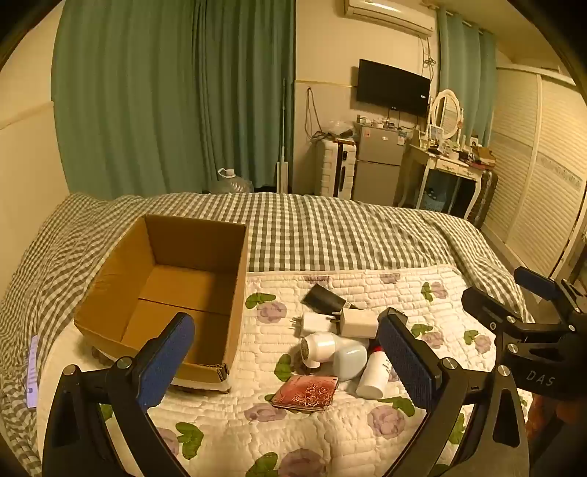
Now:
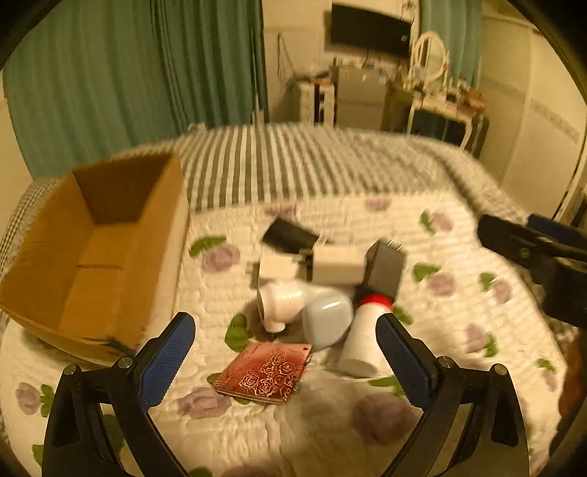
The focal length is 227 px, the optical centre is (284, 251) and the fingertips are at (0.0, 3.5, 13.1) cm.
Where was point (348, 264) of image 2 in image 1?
[367, 324]
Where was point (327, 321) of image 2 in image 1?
[350, 362]
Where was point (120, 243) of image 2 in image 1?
[178, 285]
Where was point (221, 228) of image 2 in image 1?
[271, 288]
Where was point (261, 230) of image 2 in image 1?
[302, 293]
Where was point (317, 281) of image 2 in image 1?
[344, 334]
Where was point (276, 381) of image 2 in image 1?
[318, 398]
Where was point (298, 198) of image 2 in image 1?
[331, 269]
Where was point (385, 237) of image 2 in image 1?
[394, 304]
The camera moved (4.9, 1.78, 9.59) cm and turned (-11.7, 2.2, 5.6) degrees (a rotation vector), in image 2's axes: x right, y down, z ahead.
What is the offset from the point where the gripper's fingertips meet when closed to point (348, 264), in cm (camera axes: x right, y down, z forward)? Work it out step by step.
Same point in image 1: (367, 324)
Lens distortion: too large to triangulate
Depth by eye ≈ 20.7 cm
Right of the camera ≈ 6.0 cm
Down from the camera ≈ 1.2 cm
From the fingertips = (right, down, depth) - fingertips = (6.0, 1.2, 20.7) - (0.0, 3.5, 13.1) = (6.0, -2.3, 7.6) cm
Would the fingertips close on that exact spot? no
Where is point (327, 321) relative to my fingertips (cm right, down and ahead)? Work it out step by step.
Same point in image 1: (350, 362)
Lens distortion: too large to triangulate
Depth by eye ≈ 18.9 cm
Right of the camera ≈ 3.7 cm
Down from the camera ≈ 6.2 cm
From the fingertips = (right, down, depth) - fingertips = (3.7, 6.2, 18.9) - (0.0, 3.5, 13.1) = (3.7, 2.7, 5.8) cm
Would the fingertips close on that exact spot? no
